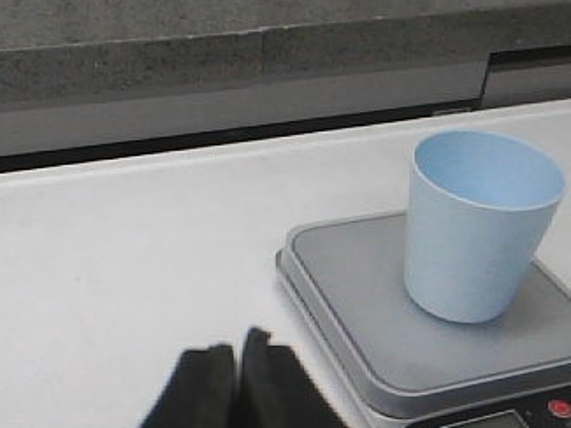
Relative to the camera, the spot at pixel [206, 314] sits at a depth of 509 millimeters.
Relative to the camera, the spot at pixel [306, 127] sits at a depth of 711 millimeters.
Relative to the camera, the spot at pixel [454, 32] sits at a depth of 700 millimeters.
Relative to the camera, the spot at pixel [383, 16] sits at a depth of 668 millimeters.
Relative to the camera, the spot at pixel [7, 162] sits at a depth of 620 millimeters.
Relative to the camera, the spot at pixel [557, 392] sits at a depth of 456 millimeters.
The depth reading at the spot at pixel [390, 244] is 524 millimeters.
